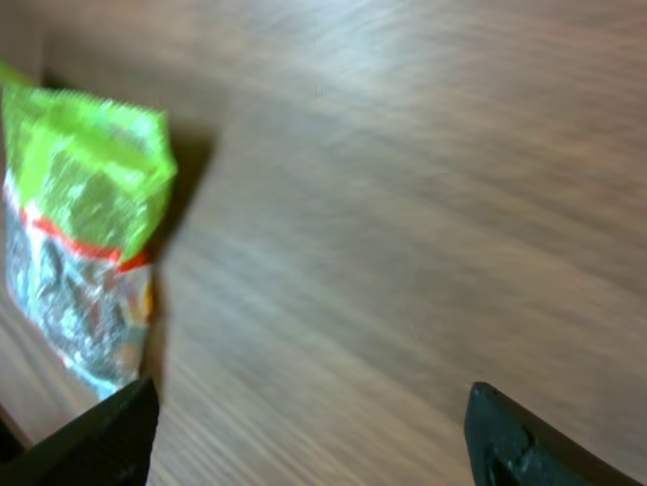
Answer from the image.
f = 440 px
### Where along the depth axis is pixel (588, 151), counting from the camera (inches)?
4.4

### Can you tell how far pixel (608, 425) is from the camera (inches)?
4.8

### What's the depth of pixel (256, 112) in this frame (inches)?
6.6

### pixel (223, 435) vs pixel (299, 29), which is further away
pixel (223, 435)

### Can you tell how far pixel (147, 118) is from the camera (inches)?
6.6

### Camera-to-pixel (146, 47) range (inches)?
7.6

